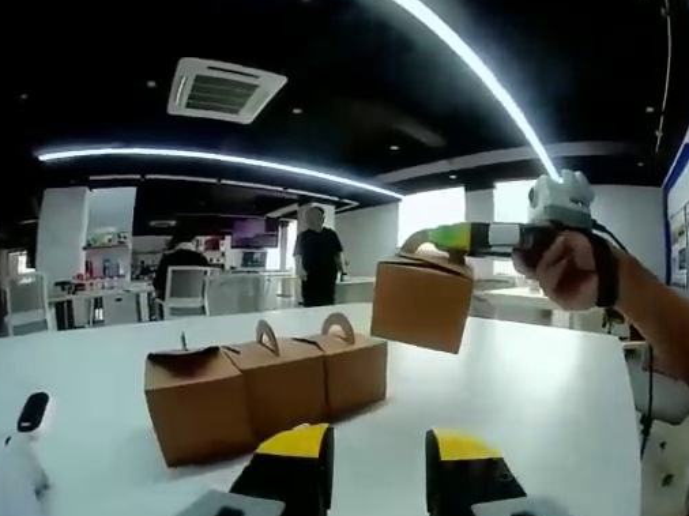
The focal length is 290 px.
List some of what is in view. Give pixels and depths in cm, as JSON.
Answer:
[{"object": "white desk", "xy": [529, 398], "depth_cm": 31.2}]

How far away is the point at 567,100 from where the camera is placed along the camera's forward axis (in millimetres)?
1863

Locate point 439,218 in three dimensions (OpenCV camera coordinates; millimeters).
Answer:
(1658, -730, 4886)

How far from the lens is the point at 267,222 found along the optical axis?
129.88 inches

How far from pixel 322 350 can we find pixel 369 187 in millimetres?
4937

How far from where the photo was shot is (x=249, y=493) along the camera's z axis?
57 millimetres

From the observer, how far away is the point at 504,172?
13.234 ft

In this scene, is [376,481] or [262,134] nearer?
[376,481]

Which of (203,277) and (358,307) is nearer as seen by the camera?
(358,307)

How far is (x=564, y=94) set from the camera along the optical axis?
1.805 meters

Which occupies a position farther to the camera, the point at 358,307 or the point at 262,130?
the point at 262,130

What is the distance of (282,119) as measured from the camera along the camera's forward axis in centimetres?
291.8

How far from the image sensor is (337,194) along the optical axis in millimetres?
5656

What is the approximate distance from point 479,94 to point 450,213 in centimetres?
269.1

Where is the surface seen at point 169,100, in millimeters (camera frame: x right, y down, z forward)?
(-1569, -1454, 1921)

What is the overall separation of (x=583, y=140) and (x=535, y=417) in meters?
3.893

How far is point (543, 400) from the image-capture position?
294 millimetres

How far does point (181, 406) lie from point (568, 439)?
1.293 feet
